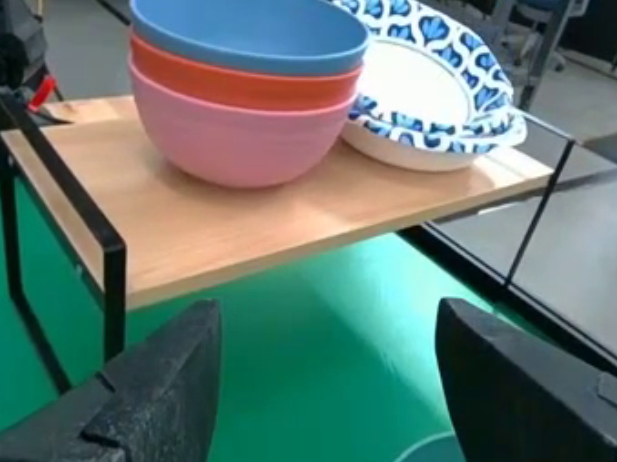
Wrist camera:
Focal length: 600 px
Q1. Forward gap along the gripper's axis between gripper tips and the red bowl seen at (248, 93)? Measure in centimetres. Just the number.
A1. 23.2

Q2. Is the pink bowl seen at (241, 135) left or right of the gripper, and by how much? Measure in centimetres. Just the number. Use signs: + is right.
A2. -3.8

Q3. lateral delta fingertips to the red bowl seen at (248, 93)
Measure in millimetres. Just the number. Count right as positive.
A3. -33

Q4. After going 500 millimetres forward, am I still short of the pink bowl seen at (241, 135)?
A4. no

